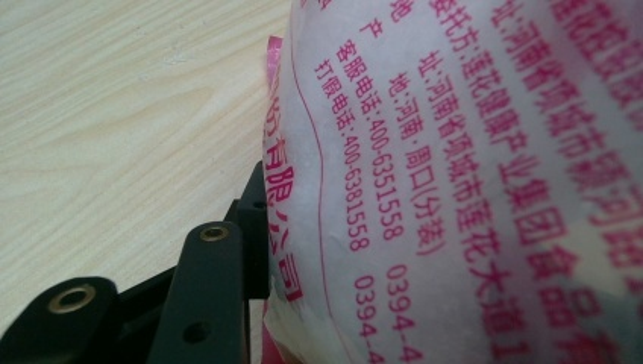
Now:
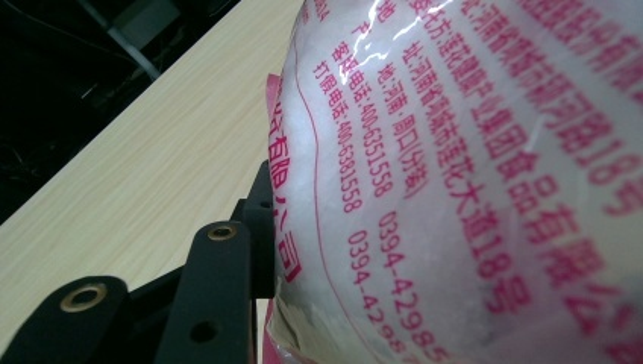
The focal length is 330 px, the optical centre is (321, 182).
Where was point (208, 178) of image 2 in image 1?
out of view
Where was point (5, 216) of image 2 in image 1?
out of view
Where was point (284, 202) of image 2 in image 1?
moved
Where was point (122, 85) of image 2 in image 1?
out of view
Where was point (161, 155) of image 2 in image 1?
out of view
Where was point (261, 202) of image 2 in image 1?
on the gripper
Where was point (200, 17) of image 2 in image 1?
out of view
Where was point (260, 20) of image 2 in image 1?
out of view
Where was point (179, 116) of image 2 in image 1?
out of view
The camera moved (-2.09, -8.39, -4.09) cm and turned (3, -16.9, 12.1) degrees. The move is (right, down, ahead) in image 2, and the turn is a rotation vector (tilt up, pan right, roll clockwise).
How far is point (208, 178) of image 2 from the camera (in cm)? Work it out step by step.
Same point in image 1: out of view, so can't triangulate
Estimated depth ≈ 28.6 cm
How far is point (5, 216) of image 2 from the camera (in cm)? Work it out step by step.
Same point in image 1: out of view, so can't triangulate
Estimated depth ≈ 110.9 cm
